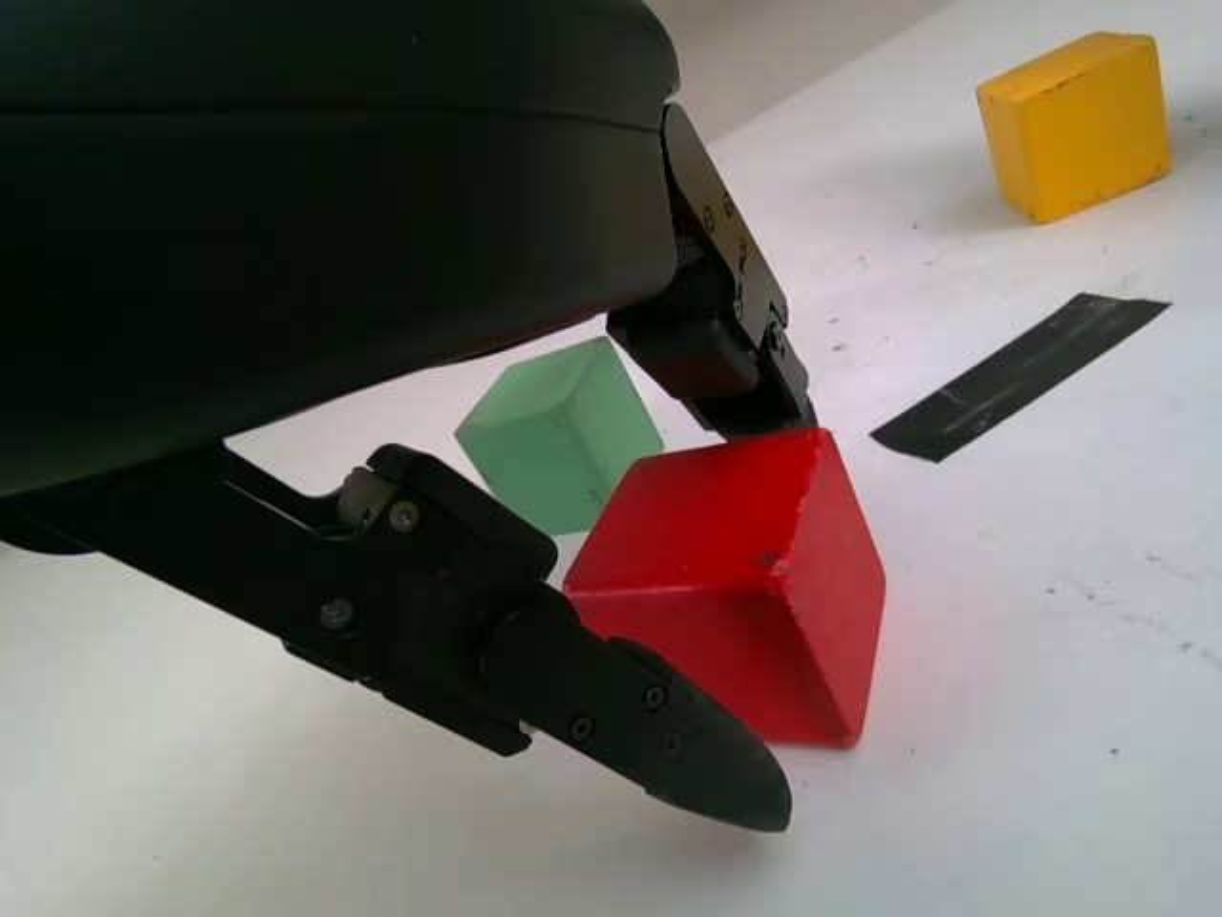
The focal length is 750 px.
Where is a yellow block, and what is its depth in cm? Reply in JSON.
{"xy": [1075, 119], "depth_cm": 25.2}
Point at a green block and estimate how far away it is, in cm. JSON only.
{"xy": [562, 425], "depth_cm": 23.0}
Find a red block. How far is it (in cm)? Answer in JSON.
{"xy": [760, 533], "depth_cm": 12.7}
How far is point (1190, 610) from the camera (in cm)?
13.4
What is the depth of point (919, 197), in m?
0.34
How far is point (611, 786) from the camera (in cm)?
16.5
